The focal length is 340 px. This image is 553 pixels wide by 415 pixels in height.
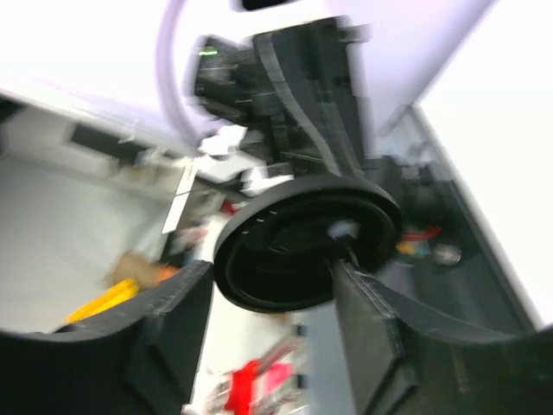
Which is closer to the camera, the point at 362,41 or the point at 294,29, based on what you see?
the point at 294,29

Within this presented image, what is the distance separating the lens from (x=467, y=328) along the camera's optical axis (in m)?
0.07

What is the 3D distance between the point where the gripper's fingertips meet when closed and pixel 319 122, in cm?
8.3

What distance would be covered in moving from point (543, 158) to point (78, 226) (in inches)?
162.85

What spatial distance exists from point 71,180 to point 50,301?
4.499 feet

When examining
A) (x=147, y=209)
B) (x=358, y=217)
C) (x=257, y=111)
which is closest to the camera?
(x=358, y=217)

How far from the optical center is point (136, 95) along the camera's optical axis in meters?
0.71

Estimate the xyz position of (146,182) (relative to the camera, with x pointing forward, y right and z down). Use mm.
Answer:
(4015, -1518, -277)

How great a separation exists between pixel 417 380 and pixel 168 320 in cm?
5.8

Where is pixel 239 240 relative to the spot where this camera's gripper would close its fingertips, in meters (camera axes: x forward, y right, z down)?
(-0.010, -0.011, -0.005)

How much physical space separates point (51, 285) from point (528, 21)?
402.1 cm

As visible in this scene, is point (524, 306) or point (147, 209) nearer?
point (524, 306)

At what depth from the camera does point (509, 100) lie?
46.2 cm

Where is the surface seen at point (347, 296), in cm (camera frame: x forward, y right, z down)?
(11.9, 2.5, 3.2)

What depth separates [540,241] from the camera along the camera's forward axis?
0.36m

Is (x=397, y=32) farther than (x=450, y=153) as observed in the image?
Yes

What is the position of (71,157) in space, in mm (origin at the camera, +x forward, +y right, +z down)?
(3807, -2298, -547)

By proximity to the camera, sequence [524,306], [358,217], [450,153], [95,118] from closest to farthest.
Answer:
[358,217] → [524,306] → [450,153] → [95,118]

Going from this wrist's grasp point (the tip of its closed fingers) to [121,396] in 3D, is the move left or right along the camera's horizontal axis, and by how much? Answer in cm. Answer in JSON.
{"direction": "left", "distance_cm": 2.6}

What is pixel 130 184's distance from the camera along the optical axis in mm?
4112

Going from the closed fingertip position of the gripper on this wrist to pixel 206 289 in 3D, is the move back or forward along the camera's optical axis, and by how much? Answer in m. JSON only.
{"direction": "back", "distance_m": 0.018}

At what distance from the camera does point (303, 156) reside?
0.22m

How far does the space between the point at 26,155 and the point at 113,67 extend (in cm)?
400.7

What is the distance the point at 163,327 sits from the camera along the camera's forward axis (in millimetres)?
81

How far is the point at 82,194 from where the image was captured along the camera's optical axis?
3866mm

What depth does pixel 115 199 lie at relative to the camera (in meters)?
3.97

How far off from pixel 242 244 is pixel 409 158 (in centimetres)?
58.0
